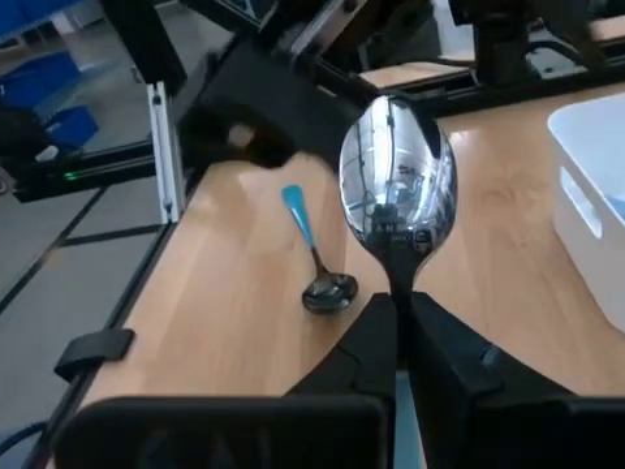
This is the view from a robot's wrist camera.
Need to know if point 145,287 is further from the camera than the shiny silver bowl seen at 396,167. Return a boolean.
true
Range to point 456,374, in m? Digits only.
0.062
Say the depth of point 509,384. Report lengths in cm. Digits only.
5.7
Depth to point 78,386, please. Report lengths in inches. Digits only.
12.6
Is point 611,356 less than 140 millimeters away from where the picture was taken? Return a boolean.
false
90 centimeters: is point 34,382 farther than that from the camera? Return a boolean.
true
